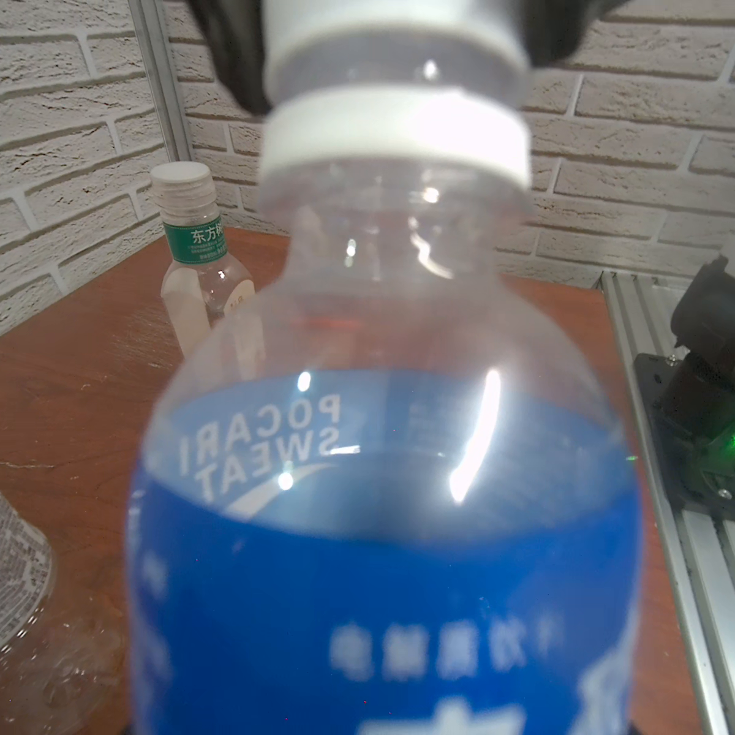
Q1. Hey, can you tell me if the small white cap seen at (182, 185) is wider than 1in? Return a boolean.
A1. true

Q2. Assuming the camera doesn't move, which way should the small white cap seen at (182, 185) be pushed sideways so it sits in the horizontal centre of the image?
A2. right

